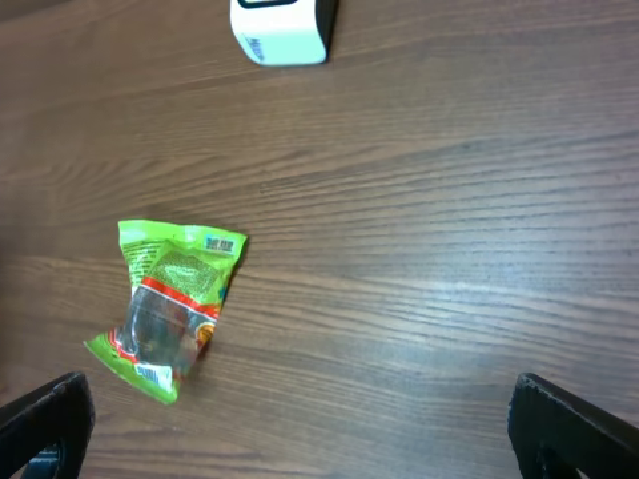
Query: Should the end effector go left or right so it's aligned with the green packet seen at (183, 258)?
Result: left
Query: Compute the distance between the fingertips and the white barcode label seen at (156, 373). Give it in centimetres. Just the number.
Result: 31.5
Query: Looking at this photo, what's the depth of the green packet in centimetres? Just the number.
Result: 42.4
